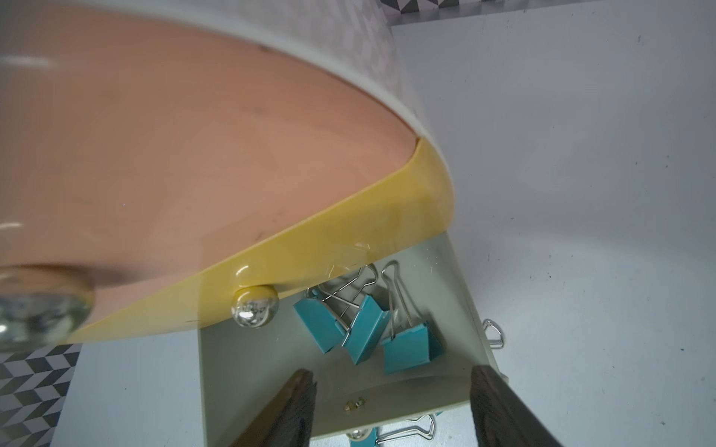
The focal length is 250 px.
If I drag the round metal knob at pixel (254, 306) straight toward the teal binder clip at pixel (411, 348), which way does it move in the image, right or left?
A) right
B) left
=> A
Reading the image from right to left, which do you come to first, the teal binder clip at pixel (411, 348) or the round metal knob at pixel (254, 306)?
A) the round metal knob
B) the teal binder clip
=> B
If the camera focused exactly on the teal binder clip at pixel (411, 348), would the round metal knob at pixel (254, 306) be blurred because it lies in front of the focus or behind the focus?
A) in front of the focus
B) behind the focus
=> A
To touch the teal binder clip at pixel (411, 348), would the camera have to travel farther than the round metal knob at pixel (254, 306) is from it?
A) no
B) yes
=> B
